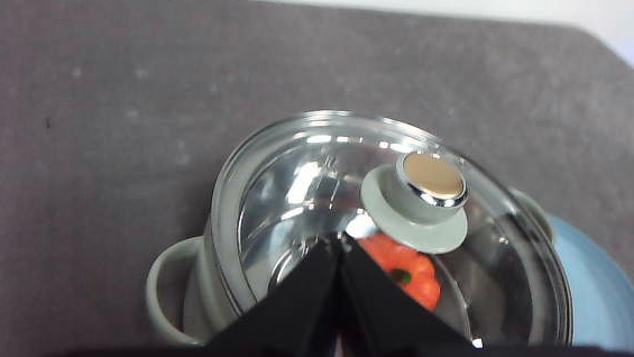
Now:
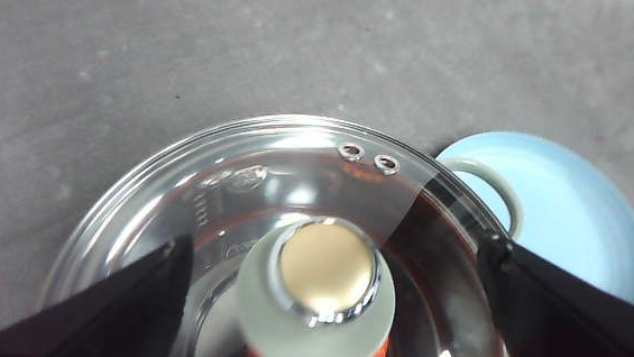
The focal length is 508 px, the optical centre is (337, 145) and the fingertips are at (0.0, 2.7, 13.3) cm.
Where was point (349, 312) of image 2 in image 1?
[442, 202]
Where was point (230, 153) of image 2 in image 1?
[351, 136]
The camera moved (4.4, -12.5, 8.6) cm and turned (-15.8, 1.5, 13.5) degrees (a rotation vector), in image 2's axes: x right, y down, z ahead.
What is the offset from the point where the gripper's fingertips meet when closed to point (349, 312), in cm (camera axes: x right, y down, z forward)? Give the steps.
Match in image 1: (442, 202)
Lens distortion: small
Corrected for the turn = (442, 202) rotated by (15.8, -1.5, -13.5) degrees = (423, 37)
Parallax in y = 37 − 312 = -275 px
Pixels from centre = 37 − 145 = -108 px
Depth = (focal length × move down − pixels from centre × move ahead) ÷ parallax = (508 × (-12.5) − (-108) × 8.6) ÷ (-275) = (-6350 − (-928.8)) ÷ (-275) = -5421.2 ÷ (-275) = 19.7 cm
Right of the camera = (x − centre x) × depth ÷ focal length = (349 − 337) × 19.7 ÷ 508 = 0.5 cm
Down from the camera = (y − centre y) × depth ÷ focal length = (312 − 145) × 19.7 ÷ 508 = 6.5 cm
Offset = (right, down, depth) − fingertips = (0.5, 6.5, 19.7) − (0.0, 2.7, 13.3) = (0.5, 3.8, 6.4) cm
Between the fingers? no
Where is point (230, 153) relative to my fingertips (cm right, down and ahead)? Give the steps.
Match in image 1: (351, 136)
Lens distortion: small
Corrected for the turn = (351, 136) rotated by (15.8, -1.5, -13.5) degrees = (318, -9)
Parallax in y = -9 − 153 = -162 px
Pixels from centre = -9 − 145 = -154 px
Depth = (focal length × move down − pixels from centre × move ahead) ÷ parallax = (508 × (-12.5) − (-154) × 8.6) ÷ (-162) = (-6350 − (-1324.4)) ÷ (-162) = -5025.6 ÷ (-162) = 31.0 cm
Right of the camera = (x − centre x) × depth ÷ focal length = (230 − 337) × 31.0 ÷ 508 = -6.5 cm
Down from the camera = (y − centre y) × depth ÷ focal length = (153 − 145) × 31.0 ÷ 508 = 0.5 cm
Offset = (right, down, depth) − fingertips = (-6.5, 0.5, 31.0) − (0.0, 2.7, 13.3) = (-6.5, -2.2, 17.7) cm
Between the fingers? no
